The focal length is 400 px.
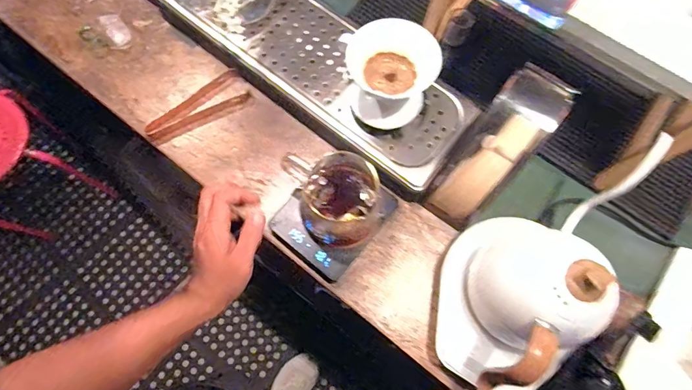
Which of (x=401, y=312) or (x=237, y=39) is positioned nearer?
(x=401, y=312)

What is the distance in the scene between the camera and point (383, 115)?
0.581 metres

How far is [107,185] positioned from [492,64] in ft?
4.402

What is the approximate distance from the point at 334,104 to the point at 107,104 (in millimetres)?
367

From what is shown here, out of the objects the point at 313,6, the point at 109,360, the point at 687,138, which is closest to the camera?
the point at 109,360

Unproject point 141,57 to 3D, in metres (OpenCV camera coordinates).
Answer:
(-0.332, -0.223, 0.646)

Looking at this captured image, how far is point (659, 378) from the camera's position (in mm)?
498

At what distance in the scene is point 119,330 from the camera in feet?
1.297

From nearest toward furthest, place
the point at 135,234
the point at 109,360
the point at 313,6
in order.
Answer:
the point at 109,360
the point at 313,6
the point at 135,234

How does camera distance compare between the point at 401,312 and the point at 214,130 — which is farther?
the point at 214,130

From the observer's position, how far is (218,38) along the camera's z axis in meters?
0.627

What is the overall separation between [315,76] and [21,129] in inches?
34.59

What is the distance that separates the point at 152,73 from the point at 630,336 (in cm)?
78.4

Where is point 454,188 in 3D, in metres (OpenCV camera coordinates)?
(0.144, -0.009, 0.547)

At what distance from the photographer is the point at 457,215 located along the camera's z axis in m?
0.551

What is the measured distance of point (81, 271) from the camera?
131.4cm

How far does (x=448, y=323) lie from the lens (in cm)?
51.2

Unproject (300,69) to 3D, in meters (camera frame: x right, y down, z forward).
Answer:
(-0.069, -0.189, 0.608)

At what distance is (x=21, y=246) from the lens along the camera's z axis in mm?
1325

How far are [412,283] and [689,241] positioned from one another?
0.396 m

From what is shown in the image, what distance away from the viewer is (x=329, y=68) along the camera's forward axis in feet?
2.009

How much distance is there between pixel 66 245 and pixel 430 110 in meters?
1.342
